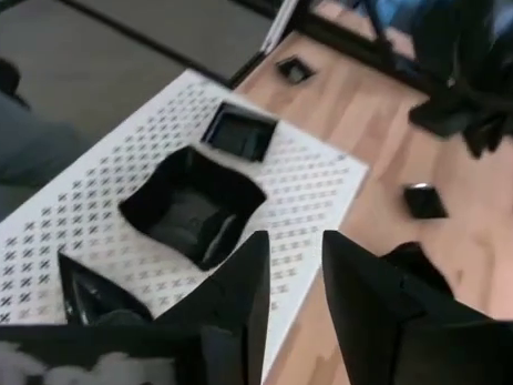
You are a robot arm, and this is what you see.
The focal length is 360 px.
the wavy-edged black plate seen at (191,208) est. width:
0.082 m
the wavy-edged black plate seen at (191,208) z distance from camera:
0.306 m
